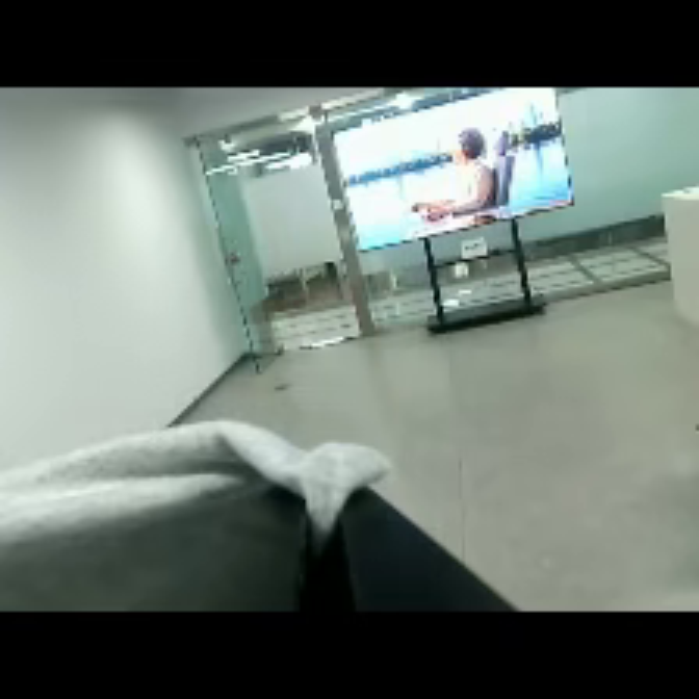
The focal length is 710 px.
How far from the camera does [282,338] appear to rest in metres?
3.977

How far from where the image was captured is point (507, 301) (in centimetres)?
384.0

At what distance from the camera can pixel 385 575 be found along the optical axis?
10.8 cm

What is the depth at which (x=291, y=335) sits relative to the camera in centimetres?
397.7

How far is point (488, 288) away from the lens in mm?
3832
